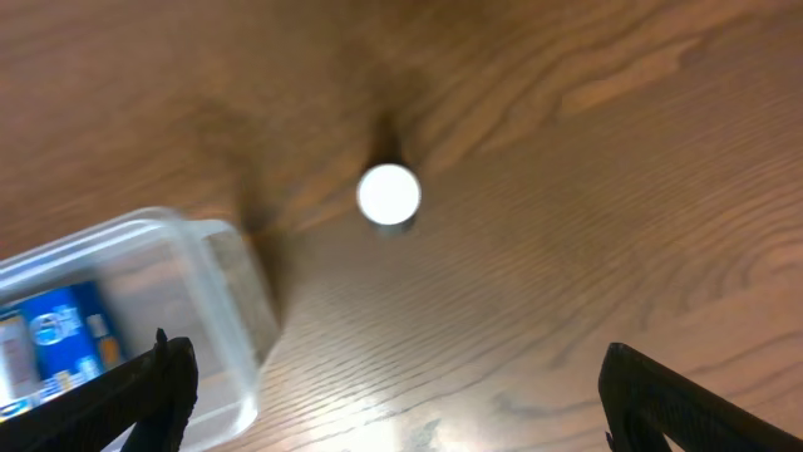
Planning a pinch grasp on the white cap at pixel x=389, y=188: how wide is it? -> 3.1 centimetres
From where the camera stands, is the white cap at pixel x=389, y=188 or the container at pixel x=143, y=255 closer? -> the white cap
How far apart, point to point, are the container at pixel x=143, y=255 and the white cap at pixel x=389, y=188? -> 22.2 centimetres
